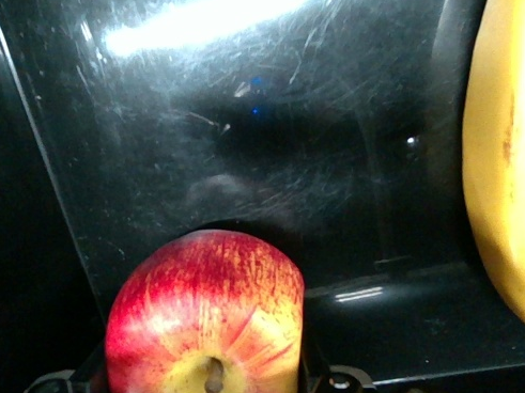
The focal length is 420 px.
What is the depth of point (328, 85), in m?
0.156
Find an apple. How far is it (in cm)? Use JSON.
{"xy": [206, 342], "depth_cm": 12.0}
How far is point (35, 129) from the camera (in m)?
0.168
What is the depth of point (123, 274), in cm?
18.5
